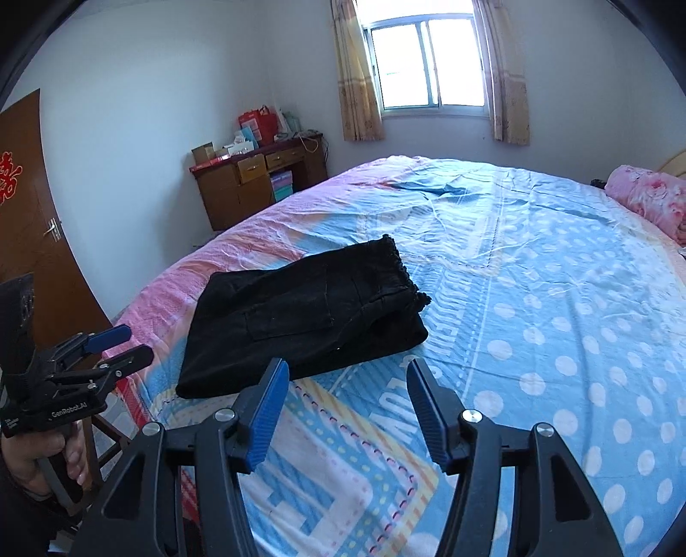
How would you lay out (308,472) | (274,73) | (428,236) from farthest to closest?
(274,73) > (428,236) > (308,472)

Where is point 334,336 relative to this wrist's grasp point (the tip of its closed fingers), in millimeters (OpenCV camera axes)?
(-12, 5, 138)

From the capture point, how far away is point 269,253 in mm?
523

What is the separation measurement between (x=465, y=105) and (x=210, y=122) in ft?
7.103

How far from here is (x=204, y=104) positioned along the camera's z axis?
63.19 inches

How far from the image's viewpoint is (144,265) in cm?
161.3

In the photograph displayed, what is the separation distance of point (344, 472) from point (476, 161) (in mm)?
2299

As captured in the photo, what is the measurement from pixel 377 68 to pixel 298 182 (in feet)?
4.425

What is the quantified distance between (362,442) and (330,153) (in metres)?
2.651

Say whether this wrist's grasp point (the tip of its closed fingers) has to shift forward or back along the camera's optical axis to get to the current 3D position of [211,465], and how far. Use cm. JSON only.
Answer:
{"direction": "back", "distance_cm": 7.3}

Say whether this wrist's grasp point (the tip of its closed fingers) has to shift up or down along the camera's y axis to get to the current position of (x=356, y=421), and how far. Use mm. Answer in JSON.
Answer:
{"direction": "down", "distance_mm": 78}

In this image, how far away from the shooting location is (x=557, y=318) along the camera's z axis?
28.2cm

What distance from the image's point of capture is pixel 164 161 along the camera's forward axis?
1.520 metres

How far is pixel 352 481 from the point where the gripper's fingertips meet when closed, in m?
0.125

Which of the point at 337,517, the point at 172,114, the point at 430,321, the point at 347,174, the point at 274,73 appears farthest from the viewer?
the point at 274,73

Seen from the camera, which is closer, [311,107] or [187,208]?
[187,208]

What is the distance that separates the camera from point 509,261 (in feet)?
1.338

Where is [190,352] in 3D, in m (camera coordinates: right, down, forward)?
(-0.195, 0.073, 0.286)

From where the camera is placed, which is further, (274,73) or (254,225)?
(274,73)

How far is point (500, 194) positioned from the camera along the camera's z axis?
0.700 metres

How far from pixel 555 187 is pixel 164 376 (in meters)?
1.375

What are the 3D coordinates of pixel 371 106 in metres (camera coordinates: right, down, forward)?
(0.226, -1.648, 1.867)

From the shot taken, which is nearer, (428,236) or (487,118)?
(428,236)

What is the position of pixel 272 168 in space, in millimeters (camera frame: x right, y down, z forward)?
(-584, -1010, 1883)

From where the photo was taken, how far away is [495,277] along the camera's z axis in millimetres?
380

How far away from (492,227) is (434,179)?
0.452 metres

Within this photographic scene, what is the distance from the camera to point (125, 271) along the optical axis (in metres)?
1.472
